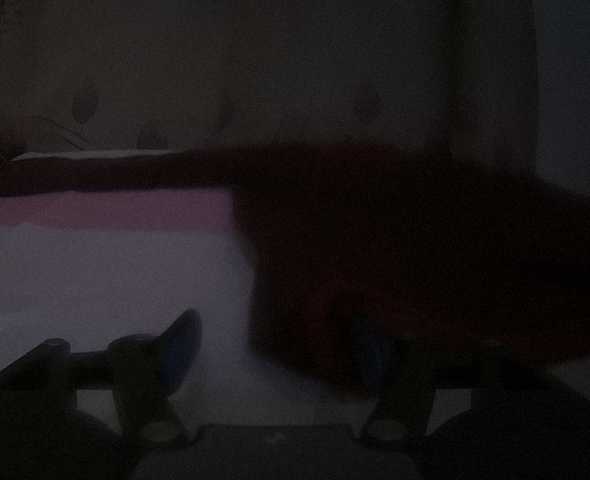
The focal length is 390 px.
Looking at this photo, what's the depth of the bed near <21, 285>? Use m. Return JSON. {"value_m": 0.206}
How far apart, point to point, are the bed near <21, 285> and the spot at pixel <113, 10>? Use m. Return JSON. {"value_m": 0.558}
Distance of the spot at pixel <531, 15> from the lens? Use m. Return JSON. {"value_m": 0.596}
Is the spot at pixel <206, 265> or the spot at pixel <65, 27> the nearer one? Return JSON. {"value": "spot at pixel <206, 265>"}
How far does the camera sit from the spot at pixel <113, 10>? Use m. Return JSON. {"value_m": 0.534}
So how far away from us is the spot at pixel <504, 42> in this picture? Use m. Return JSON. {"value_m": 0.617}
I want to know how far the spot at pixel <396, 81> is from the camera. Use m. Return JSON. {"value_m": 0.648}
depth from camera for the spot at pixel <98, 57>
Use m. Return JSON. {"value_m": 0.567}
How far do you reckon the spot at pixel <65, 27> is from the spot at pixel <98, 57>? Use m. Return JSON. {"value_m": 0.092}
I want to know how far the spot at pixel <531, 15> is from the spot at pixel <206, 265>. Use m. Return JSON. {"value_m": 0.809}
